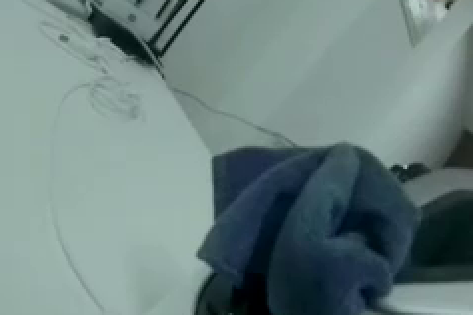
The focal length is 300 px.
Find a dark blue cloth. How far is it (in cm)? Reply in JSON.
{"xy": [322, 226], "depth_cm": 8.5}
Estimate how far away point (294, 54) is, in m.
1.086
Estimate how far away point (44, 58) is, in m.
0.381
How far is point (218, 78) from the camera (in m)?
1.131
